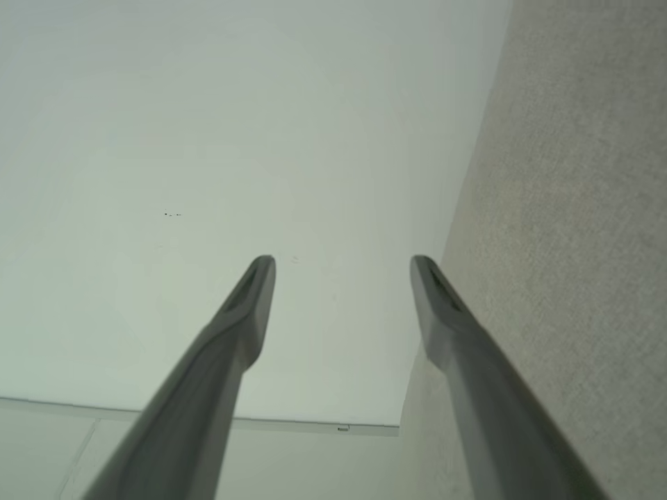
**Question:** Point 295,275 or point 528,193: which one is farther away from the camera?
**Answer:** Point 295,275, it's more distant.

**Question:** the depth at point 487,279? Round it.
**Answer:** Point 487,279 sits about 31cm away.

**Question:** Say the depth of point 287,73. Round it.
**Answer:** Its depth is about 54cm.

